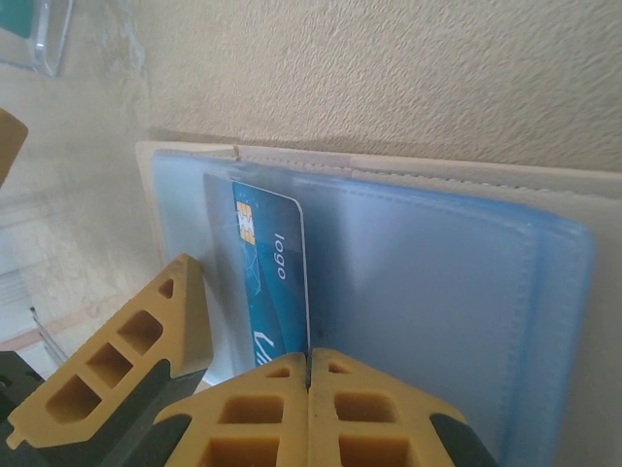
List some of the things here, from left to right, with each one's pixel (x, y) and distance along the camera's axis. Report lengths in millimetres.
1. clear plastic container: [32, 32]; 185 mm
2. clear blue card holder: [476, 305]; 74 mm

